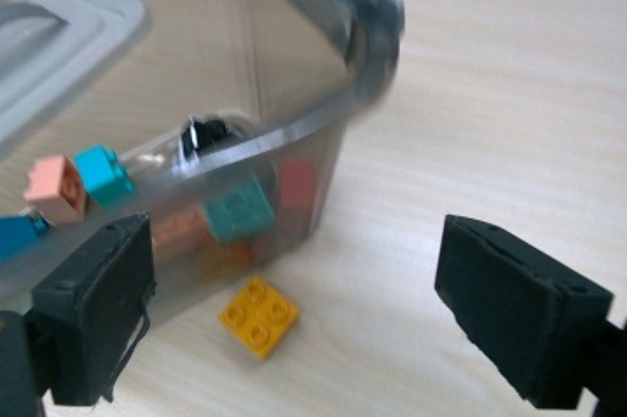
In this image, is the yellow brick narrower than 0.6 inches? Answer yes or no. No
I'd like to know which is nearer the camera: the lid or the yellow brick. The yellow brick
